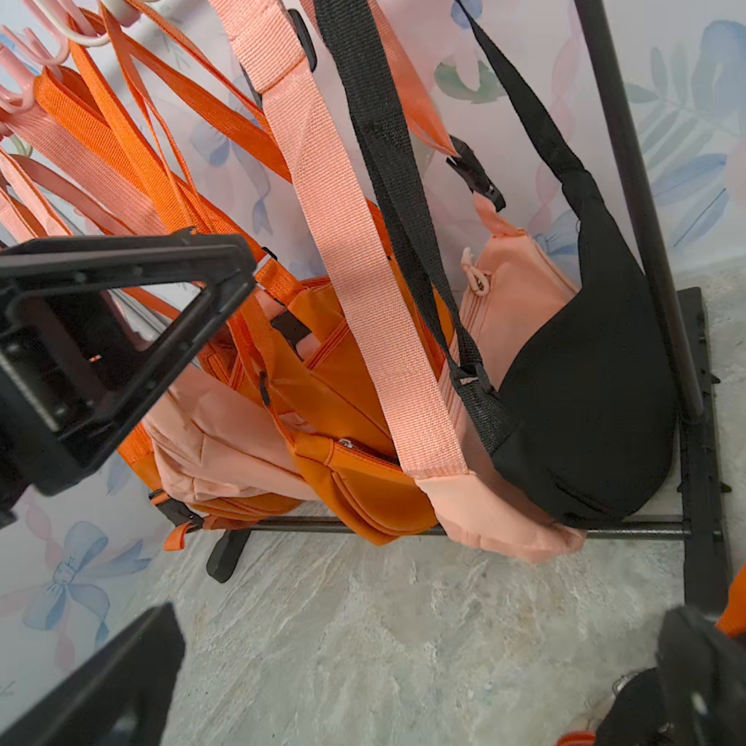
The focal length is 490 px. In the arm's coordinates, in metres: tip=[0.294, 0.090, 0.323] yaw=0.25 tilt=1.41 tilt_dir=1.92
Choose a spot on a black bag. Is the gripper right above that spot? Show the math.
Black bag: pixel (583, 375)
Spot straight below the gripper: below the image
Error right in the image ≈ 0.029 m
Error up in the image ≈ 0.264 m
Image right, in the arm's axes = (cos(yaw), sin(yaw)) = (cos(0.25), sin(0.25)) = (0.969, 0.247)
Image up, in the arm's axes = (-sin(yaw), cos(yaw)) = (-0.247, 0.969)
Move = error right × image right + error up × image up = 0.029 × (0.969, 0.247) + 0.264 × (-0.247, 0.969) = (-0.037, 0.263) m
Goal = tip + move = (0.294, 0.090) + (-0.037, 0.263) = (0.257, 0.353) m
Length of the move = √((-0.037)² + 0.263²) = 0.266 m
Lined up (within 0.02 m)? 0.266 ≥ 0.02, so no
